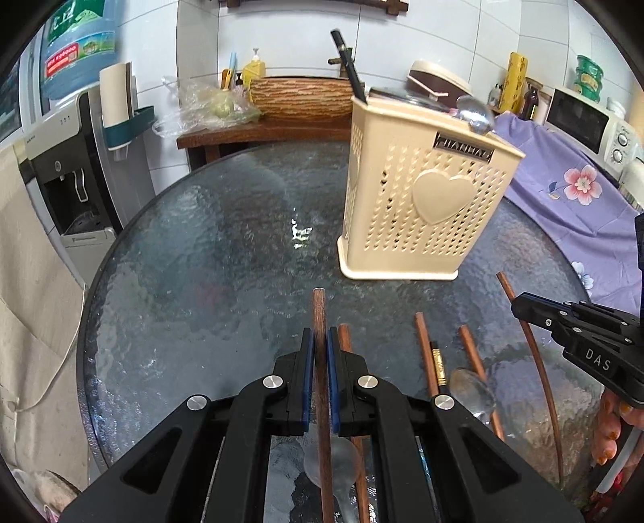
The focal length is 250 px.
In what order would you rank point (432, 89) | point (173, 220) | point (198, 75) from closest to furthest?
point (173, 220)
point (198, 75)
point (432, 89)

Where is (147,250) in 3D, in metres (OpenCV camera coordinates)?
(-0.212, -0.025, 0.245)

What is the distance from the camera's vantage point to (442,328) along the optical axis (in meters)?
0.204

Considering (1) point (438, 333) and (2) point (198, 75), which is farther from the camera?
(2) point (198, 75)

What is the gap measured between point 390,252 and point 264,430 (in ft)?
0.615

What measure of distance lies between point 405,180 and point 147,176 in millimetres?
889

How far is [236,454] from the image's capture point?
1.83 inches

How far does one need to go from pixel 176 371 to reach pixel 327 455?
0.134 metres

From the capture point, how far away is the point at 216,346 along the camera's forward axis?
178mm

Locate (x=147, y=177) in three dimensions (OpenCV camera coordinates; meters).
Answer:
(-0.618, -0.331, 0.669)

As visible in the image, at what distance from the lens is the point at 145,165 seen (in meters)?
0.640

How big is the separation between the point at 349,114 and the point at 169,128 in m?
0.569

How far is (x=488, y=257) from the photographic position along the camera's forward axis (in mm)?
283

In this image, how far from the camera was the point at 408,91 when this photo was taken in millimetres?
661

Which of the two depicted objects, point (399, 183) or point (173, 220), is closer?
point (399, 183)

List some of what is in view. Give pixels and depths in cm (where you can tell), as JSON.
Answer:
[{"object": "microwave", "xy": [583, 120]}, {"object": "brown wooden chopstick", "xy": [318, 314], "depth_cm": 13.6}, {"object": "basin", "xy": [302, 96], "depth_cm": 56.1}, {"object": "metal spoon", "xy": [476, 112], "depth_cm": 17.4}, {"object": "cream perforated utensil holder", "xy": [422, 201], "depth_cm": 17.1}, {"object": "black gold-banded utensil", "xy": [437, 364], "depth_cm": 17.2}]

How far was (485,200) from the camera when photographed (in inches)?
6.64

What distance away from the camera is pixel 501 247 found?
0.995ft
